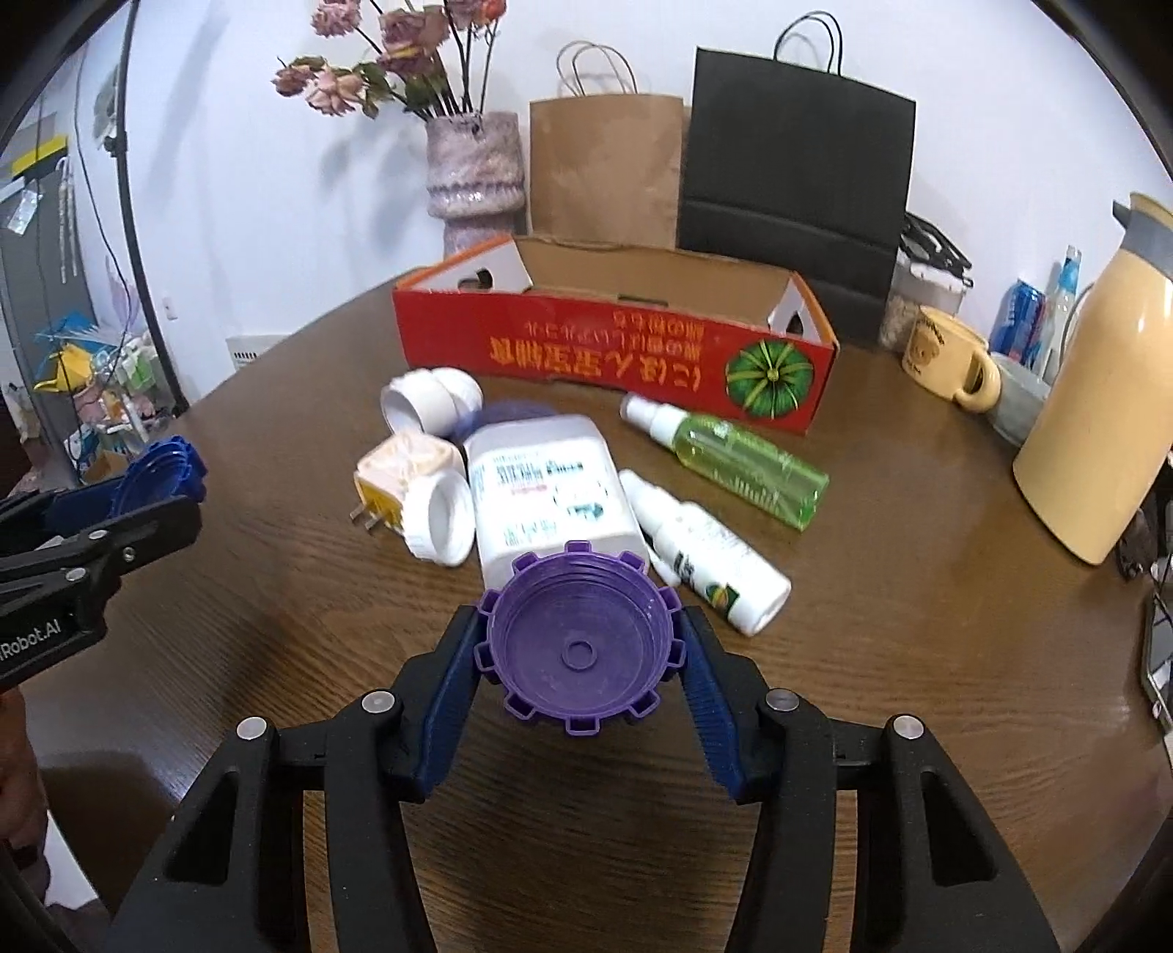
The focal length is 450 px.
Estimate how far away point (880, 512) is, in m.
0.23
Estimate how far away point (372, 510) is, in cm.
21.5
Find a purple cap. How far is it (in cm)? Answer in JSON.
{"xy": [580, 646], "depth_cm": 11.2}
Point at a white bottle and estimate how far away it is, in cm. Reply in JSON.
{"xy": [718, 564], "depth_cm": 17.3}
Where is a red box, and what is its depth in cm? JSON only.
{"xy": [666, 325], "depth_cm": 26.6}
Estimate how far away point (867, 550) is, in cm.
20.9
